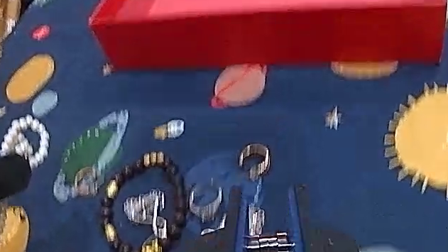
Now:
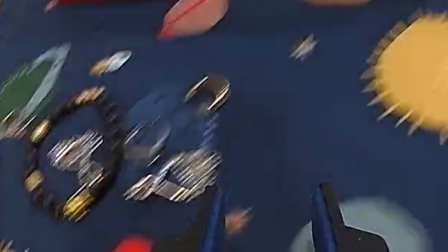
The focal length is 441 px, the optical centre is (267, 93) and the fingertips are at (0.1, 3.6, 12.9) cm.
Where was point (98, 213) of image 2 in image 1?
out of view
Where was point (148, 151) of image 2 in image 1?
[207, 208]
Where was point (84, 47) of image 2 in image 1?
[143, 115]
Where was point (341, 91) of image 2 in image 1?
[366, 156]
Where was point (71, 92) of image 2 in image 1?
[136, 155]
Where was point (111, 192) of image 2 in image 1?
[179, 242]
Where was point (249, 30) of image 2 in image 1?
[285, 104]
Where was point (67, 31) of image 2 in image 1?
[124, 98]
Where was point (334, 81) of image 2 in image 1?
[359, 147]
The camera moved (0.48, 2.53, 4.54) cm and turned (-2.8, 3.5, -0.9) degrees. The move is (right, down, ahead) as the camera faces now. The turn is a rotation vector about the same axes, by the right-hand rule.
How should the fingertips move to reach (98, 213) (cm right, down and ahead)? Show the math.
In image 1: out of view, so can't triangulate
Depth ≈ 17.5 cm
Right of the camera ≈ -7.3 cm
Down from the camera ≈ 5.2 cm
Offset = (right, down, depth) − fingertips = (-7.3, 5.2, 17.5) − (0.1, 3.6, 12.9) = (-7.4, 1.6, 4.6) cm
Between the fingers? no
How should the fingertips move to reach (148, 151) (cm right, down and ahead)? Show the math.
In image 1: (207, 208)
Lens distortion: too large to triangulate
Depth ≈ 19.3 cm
Right of the camera ≈ -5.4 cm
Down from the camera ≈ 2.6 cm
Offset = (right, down, depth) − fingertips = (-5.4, 2.6, 19.3) − (0.1, 3.6, 12.9) = (-5.5, -1.0, 6.4) cm
Between the fingers? no
